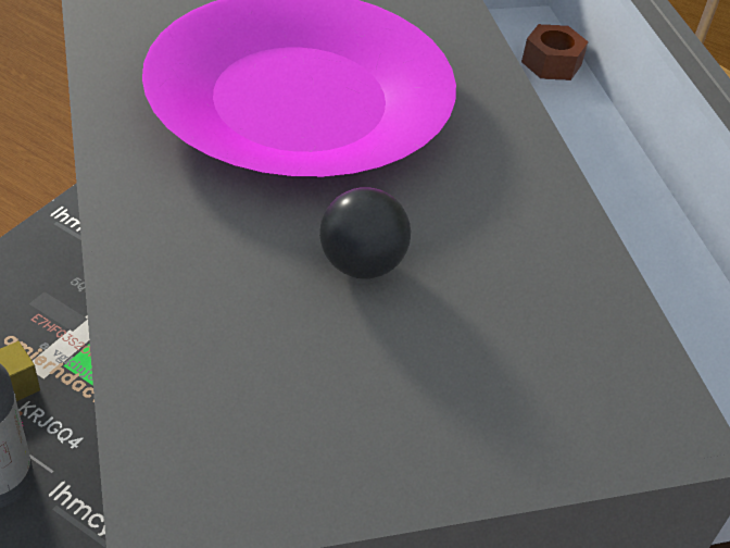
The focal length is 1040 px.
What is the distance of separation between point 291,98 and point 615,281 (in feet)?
0.629

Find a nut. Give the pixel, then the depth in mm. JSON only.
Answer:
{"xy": [554, 51], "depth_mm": 728}

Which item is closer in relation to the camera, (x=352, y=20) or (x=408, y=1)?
(x=352, y=20)

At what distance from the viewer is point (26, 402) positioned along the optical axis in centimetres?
74.7

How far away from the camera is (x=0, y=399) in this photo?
0.625 metres

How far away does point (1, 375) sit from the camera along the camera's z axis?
2.065 feet

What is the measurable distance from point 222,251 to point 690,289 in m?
0.288

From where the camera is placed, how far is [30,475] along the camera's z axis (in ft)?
2.296

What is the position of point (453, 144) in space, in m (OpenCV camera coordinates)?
(0.045, -0.067, 0.535)

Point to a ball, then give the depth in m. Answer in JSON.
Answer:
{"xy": [365, 233], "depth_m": 0.435}

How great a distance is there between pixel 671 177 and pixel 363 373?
0.322 meters

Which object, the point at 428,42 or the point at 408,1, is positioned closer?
the point at 428,42

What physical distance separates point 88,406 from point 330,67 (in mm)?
331

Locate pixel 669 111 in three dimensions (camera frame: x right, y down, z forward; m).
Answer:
(0.191, -0.102, 0.655)

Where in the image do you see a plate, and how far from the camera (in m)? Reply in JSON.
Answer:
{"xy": [299, 85], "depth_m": 0.552}

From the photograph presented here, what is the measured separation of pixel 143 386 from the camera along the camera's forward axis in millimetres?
412

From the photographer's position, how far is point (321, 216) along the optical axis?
489 mm

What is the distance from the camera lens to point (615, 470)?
0.404m

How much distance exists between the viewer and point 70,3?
0.594 m
